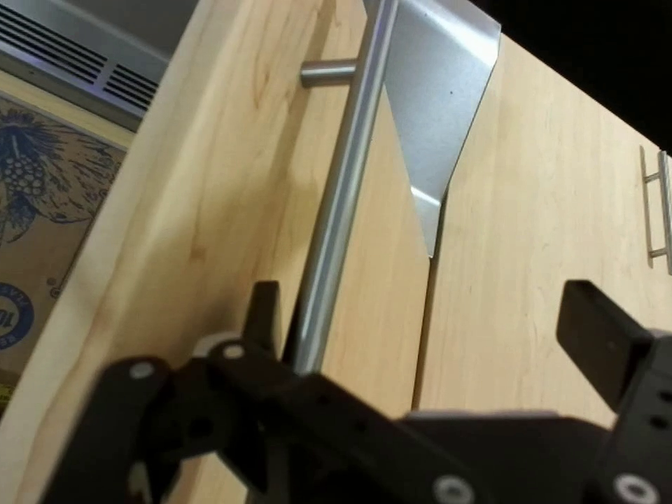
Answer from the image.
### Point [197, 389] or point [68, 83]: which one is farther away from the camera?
point [68, 83]

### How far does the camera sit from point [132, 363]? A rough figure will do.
106mm

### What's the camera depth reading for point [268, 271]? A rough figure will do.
179mm

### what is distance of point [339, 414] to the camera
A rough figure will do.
88mm

